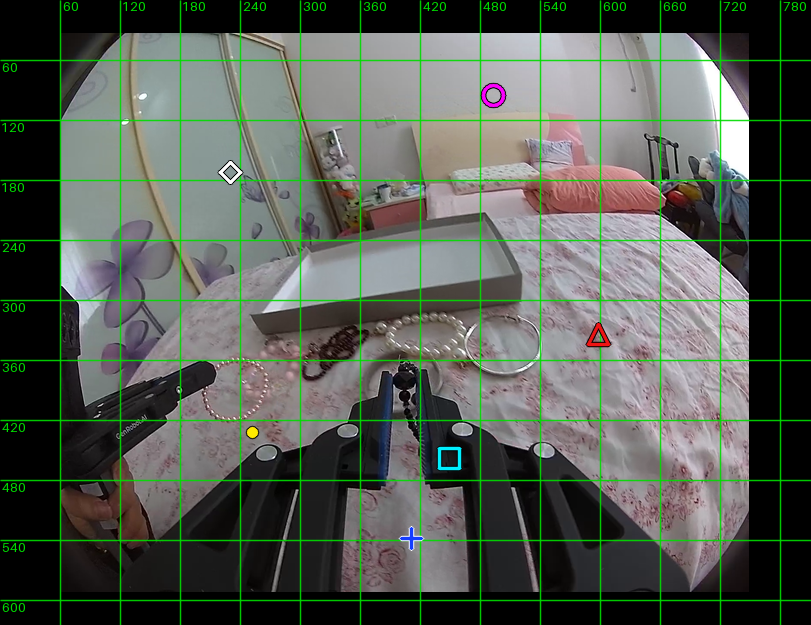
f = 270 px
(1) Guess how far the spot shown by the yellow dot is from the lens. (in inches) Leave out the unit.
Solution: 7.8
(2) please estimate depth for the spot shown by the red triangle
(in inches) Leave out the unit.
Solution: 7.6
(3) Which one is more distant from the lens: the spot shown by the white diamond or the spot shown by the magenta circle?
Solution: spot shown by the magenta circle
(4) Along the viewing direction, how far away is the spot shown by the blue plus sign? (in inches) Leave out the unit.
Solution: 4.5
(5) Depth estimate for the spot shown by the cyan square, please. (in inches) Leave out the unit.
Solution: 2.5
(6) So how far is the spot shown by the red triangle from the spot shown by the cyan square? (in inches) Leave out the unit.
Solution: 8.2
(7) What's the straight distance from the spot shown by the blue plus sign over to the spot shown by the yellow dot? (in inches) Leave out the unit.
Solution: 6.7
